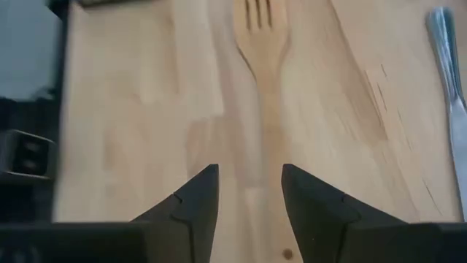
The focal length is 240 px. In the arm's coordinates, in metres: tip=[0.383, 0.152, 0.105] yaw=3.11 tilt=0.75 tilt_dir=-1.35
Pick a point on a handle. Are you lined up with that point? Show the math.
Handle: at (440, 20)
Where the gripper would land if it went straight down: (271, 196)
Gap right in the picture ≈ 0.174 m
Gap up in the picture ≈ 0.164 m
Picture right, in the arm's axes = (cos(yaw), sin(yaw)) = (cos(3.11), sin(3.11)) = (-1.000, 0.032)
Picture up, in the arm's axes = (-sin(yaw), cos(yaw)) = (-0.032, -1.000)
Move = gap right × picture right + gap up × picture up = 0.174 × (-1.000, 0.032) + 0.164 × (-0.032, -1.000) = (-0.179, -0.158) m
New position = tip + move = (0.383, 0.152) + (-0.179, -0.158) = (0.204, -0.006) m
Length of the move = √((-0.179)² + (-0.158)²) = 0.239 m
Lined up (within 0.02 m)? 0.239 ≥ 0.02, so no
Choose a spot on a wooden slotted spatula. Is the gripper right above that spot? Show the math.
Wooden slotted spatula: at (260, 14)
Where the gripper would land if it went straight down: (271, 196)
Gap right in the picture ≈ 0.000 m
Gap up in the picture ≈ 0.200 m
Picture right, in the arm's axes = (cos(yaw), sin(yaw)) = (cos(3.11), sin(3.11)) = (-1.000, 0.032)
Picture up, in the arm's axes = (-sin(yaw), cos(yaw)) = (-0.032, -1.000)
Move = gap right × picture right + gap up × picture up = 0.000 × (-1.000, 0.032) + 0.200 × (-0.032, -1.000) = (-0.006, -0.200) m
New position = tip + move = (0.383, 0.152) + (-0.006, -0.200) = (0.377, -0.048) m
Length of the move = √((-0.006)² + (-0.200)²) = 0.200 m
Lined up (within 0.02 m)? 0.200 ≥ 0.02, so no
